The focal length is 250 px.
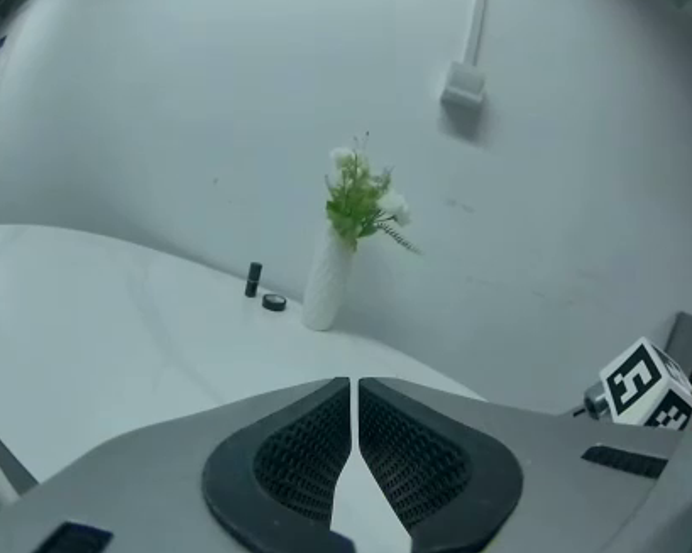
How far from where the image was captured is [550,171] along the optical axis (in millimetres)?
486

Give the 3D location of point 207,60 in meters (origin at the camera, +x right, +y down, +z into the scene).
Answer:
(-0.387, -0.589, 0.508)

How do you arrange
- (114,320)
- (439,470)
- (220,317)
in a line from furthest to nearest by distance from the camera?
(220,317)
(114,320)
(439,470)

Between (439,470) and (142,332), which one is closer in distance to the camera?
(439,470)

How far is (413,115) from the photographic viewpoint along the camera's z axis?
498mm

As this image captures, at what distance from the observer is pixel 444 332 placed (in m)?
0.587

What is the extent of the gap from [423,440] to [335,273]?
395mm

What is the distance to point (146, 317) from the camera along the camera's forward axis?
0.334 m

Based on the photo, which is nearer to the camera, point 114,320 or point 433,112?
point 114,320

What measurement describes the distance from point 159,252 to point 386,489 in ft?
2.313

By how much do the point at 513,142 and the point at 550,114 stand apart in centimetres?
14.8

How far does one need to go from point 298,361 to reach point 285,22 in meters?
0.796

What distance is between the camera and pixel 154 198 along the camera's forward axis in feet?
1.979

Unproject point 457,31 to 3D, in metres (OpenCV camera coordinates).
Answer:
(0.279, -0.599, 0.435)

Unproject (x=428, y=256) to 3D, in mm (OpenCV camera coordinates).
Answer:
(187, -44, 558)

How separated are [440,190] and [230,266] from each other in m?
0.538

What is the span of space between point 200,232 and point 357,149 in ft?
1.477

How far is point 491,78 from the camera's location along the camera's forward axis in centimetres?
45.5

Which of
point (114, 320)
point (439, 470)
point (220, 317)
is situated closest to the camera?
point (439, 470)

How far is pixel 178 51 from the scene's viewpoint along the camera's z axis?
0.506 m

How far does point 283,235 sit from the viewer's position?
1.919 feet

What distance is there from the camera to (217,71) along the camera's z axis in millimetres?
513

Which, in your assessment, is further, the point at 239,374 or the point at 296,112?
the point at 296,112
